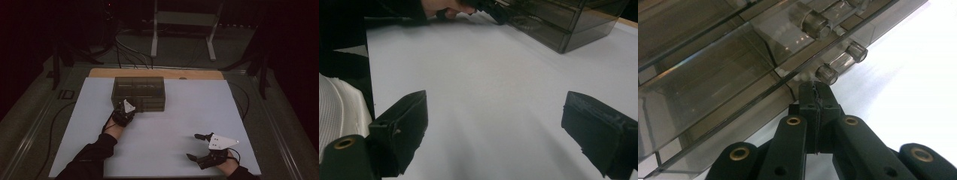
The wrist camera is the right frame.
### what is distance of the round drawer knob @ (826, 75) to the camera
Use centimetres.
8.9

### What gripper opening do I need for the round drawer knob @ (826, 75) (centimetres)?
1.2

